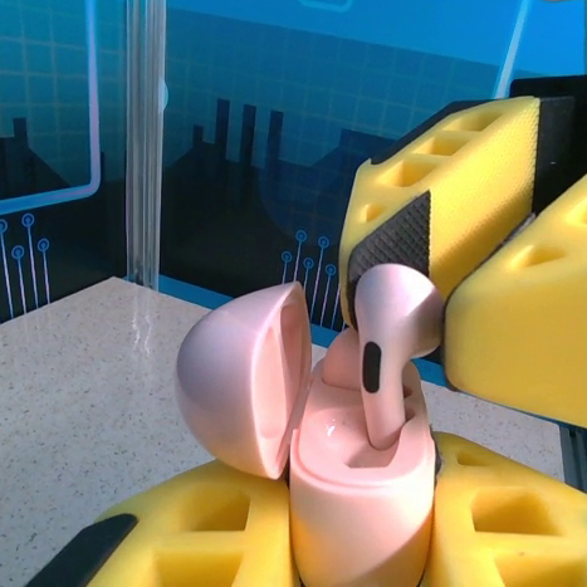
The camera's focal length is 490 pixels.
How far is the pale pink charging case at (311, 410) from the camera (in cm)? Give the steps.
True size ≈ 4.6 cm
Edge pixels: (231, 302), (424, 562)
Size in the image = √((424 - 231)² + (562 - 302)²) = 324 px
Distance = focal length × true size / size in the image = 490 × 4.6 / 324 = 7.0 cm
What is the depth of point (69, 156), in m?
0.654
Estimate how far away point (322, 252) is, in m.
0.739
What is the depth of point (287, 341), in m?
0.074
